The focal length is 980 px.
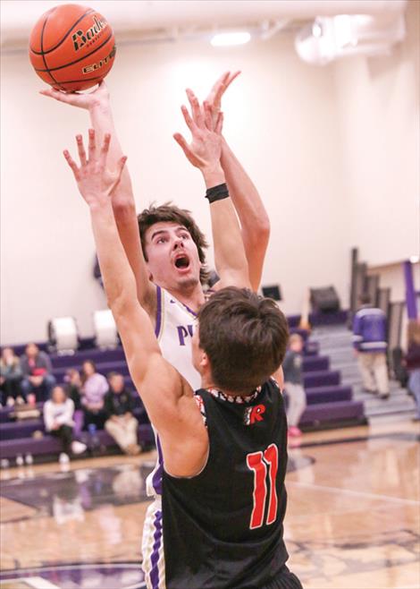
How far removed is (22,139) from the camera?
1759 cm

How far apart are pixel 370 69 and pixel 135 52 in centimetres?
445

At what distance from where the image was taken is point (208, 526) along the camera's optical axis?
94.8 inches

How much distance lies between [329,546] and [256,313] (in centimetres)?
451

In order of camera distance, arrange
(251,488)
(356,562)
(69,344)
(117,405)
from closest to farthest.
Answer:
(251,488)
(356,562)
(117,405)
(69,344)

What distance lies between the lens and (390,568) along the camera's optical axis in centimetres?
576

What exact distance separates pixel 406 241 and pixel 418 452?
6350 mm

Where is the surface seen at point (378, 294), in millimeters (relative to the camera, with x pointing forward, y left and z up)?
(17656, -3034, 8)

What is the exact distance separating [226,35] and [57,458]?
8.79 m

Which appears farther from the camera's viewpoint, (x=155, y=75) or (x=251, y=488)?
(x=155, y=75)

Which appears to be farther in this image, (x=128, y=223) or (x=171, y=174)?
(x=171, y=174)

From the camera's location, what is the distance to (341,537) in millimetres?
6762

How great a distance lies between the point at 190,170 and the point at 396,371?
235 inches

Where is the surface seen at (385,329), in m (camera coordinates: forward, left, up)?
(16.05, -2.87, -0.58)

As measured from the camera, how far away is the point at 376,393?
16.0m

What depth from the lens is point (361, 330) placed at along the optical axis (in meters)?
15.2

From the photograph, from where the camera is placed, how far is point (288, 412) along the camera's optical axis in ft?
46.1

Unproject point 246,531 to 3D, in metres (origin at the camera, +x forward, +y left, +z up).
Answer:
(2.44, -0.09, -0.59)

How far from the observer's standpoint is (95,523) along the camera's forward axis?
8.21 m

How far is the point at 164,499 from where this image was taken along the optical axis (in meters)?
2.44

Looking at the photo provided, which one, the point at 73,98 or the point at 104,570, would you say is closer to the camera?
the point at 73,98

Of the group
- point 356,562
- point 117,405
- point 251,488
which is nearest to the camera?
point 251,488

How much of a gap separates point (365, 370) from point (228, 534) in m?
13.8
